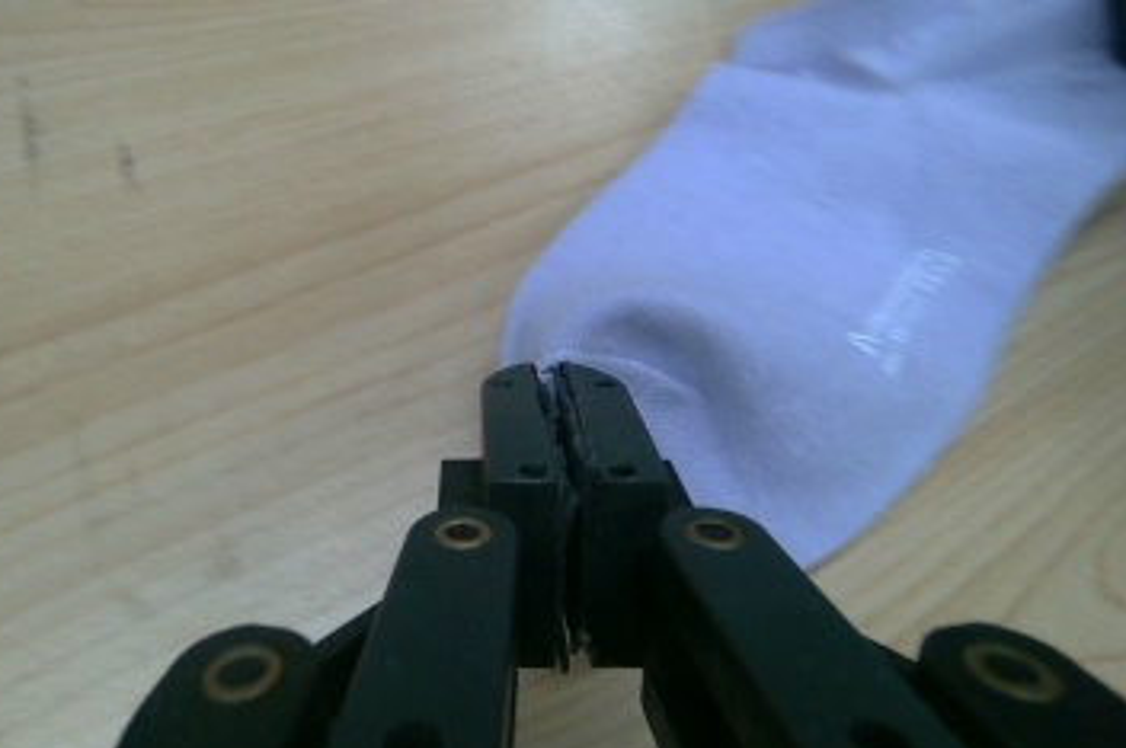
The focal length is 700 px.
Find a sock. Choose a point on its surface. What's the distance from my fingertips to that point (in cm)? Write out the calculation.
Where the fingertips would meet: pixel (536, 430), depth ≈ 11.4 cm
Sock: pixel (788, 279), depth ≈ 13.6 cm
Forward = object depth - fingertip depth = 13.6 - 11.4 = 2.2 cm
Right of the fingertips ≈ 5.2 cm
Down from the fingertips ≈ -2.8 cm
Total distance = sqrt(forward^2 + right^2 + down^2) = sqrt(2.2^2 + 5.2^2 + (-2.8)^2) = 6.3 cm
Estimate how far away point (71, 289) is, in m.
0.149
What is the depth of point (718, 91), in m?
0.176
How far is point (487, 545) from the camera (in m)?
0.070
